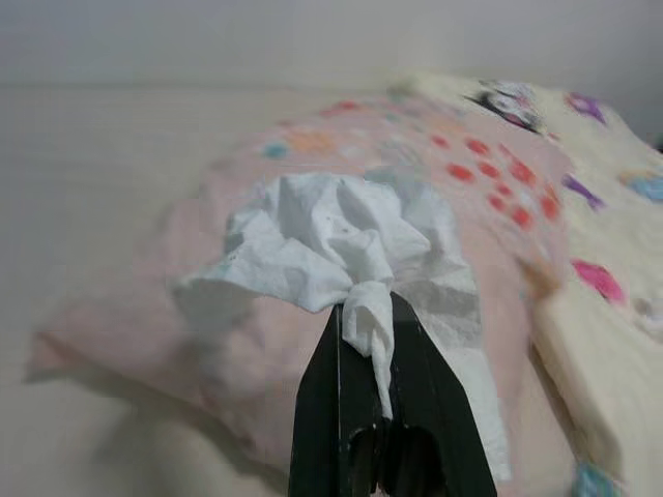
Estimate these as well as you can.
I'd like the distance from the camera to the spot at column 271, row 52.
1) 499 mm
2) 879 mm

2)

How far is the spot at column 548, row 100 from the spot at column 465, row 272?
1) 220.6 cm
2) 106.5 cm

2)

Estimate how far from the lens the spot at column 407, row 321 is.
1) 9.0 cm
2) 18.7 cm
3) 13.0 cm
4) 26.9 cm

1)

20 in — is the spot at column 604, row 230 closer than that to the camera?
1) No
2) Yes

1)

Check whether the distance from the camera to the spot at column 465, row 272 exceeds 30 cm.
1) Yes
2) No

2)

